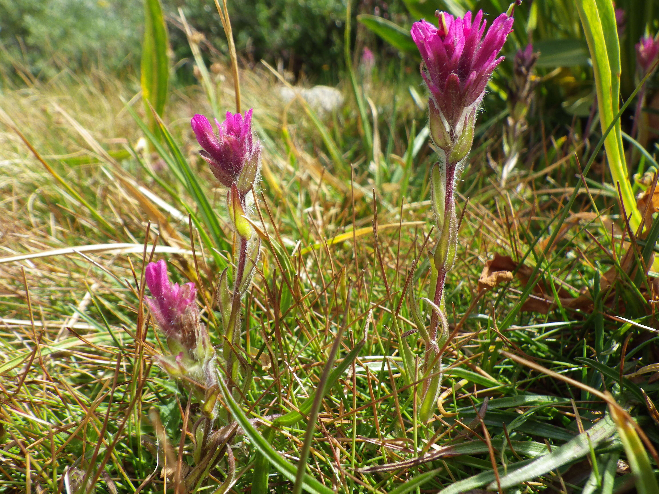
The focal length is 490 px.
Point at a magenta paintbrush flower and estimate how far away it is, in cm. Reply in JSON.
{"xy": [457, 68], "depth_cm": 14.7}
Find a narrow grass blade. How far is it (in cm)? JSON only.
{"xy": [560, 455], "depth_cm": 14.6}
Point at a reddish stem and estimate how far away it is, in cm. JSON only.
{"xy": [445, 226], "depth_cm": 15.3}
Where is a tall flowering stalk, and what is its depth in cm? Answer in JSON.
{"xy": [452, 141], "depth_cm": 14.9}
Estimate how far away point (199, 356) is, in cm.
14.7
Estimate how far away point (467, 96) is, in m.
0.145
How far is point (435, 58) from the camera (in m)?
0.146
